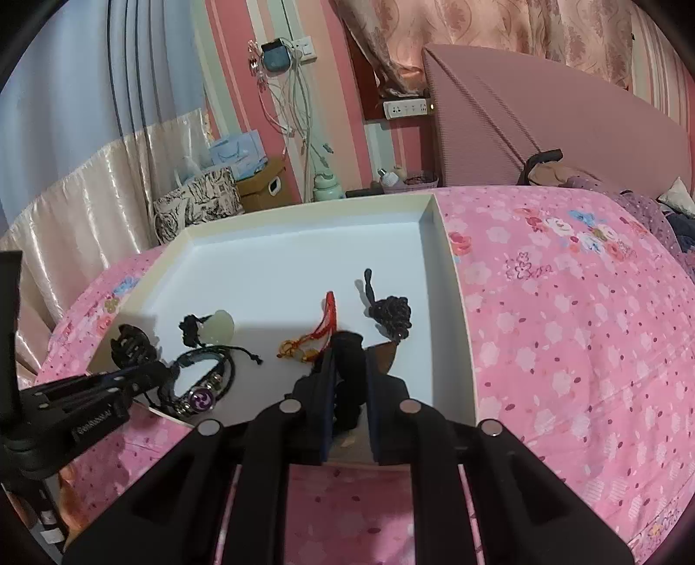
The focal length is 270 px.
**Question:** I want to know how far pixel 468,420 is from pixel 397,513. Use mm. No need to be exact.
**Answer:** Somewhere around 61 mm.

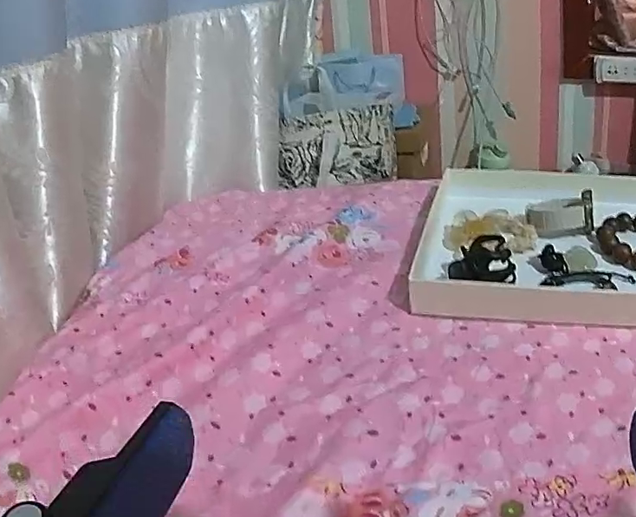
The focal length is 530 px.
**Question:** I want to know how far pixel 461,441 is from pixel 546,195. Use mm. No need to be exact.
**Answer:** Somewhere around 358 mm.

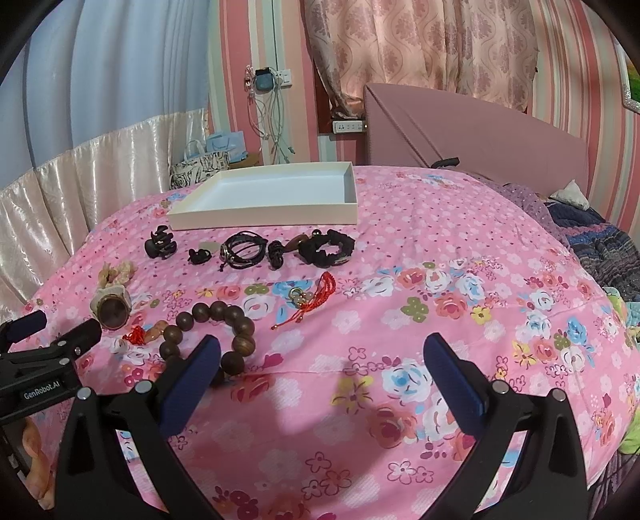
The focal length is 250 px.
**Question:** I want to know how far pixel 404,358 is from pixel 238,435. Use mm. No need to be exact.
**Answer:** Somewhere around 136 mm.

